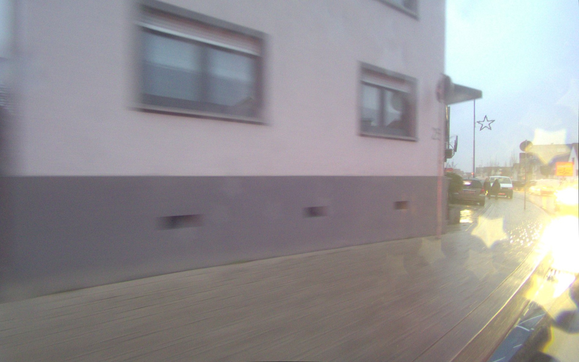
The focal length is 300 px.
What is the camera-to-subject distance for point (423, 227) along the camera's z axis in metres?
7.10

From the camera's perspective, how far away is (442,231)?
7.53m

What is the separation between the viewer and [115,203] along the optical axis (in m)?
3.66

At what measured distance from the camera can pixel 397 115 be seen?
7458 millimetres

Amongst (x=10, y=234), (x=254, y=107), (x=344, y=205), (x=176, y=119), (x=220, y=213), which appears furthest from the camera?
(x=344, y=205)

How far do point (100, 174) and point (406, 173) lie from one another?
592 centimetres

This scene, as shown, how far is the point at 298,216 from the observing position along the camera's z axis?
5.14 m

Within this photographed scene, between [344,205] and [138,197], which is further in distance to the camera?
[344,205]

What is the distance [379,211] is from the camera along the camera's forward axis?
6.23 metres

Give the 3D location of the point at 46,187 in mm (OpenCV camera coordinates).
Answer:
(-2652, 106, 3316)

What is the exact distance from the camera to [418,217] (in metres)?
6.96

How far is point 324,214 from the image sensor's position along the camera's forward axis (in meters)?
5.49

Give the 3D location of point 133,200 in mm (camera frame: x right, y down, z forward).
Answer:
(-1924, 279, 3795)

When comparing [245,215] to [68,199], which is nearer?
[68,199]

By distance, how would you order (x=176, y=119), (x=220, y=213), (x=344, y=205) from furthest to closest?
(x=344, y=205)
(x=220, y=213)
(x=176, y=119)

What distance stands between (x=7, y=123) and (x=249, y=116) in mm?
2833

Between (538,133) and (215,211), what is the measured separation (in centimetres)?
5167

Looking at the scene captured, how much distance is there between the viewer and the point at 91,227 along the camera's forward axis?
3534mm

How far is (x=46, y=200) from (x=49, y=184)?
0.56 feet

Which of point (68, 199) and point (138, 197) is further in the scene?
point (138, 197)

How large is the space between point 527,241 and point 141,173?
8544 millimetres

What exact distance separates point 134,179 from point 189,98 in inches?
53.4

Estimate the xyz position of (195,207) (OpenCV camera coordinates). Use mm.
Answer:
(-1263, 408, 4189)
